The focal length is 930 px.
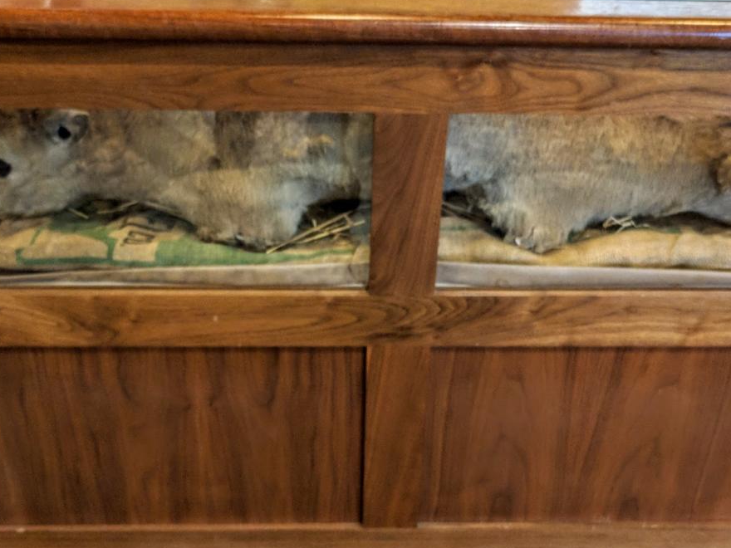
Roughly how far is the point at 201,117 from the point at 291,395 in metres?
0.31

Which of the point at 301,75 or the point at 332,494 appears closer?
the point at 301,75

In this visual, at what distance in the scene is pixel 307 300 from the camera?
0.92 meters

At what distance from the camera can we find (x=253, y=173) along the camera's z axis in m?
0.92

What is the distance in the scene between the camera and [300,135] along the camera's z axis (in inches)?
35.0

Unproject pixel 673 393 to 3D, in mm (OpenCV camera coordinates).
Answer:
(335, 130, 1009)

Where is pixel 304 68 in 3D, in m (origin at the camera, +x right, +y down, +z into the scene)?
(-0.05, -0.17, 0.78)

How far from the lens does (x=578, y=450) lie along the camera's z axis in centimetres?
106

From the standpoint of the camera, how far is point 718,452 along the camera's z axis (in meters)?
1.07

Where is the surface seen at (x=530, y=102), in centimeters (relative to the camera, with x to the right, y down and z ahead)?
(14, -15, 80)

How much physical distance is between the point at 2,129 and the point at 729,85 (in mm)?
689

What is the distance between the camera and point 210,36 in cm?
75

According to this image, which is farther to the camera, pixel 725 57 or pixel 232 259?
pixel 232 259

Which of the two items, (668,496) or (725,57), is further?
(668,496)

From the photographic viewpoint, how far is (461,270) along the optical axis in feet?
3.05

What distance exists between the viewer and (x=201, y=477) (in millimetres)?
1077

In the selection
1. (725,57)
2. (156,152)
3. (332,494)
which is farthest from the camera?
(332,494)

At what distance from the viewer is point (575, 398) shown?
3.32ft

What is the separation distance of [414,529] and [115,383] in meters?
0.40

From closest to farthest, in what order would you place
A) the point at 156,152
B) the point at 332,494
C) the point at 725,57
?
the point at 725,57 → the point at 156,152 → the point at 332,494

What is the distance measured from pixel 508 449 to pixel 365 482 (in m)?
0.17

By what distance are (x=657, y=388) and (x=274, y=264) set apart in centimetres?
43

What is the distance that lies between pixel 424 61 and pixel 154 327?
38 centimetres
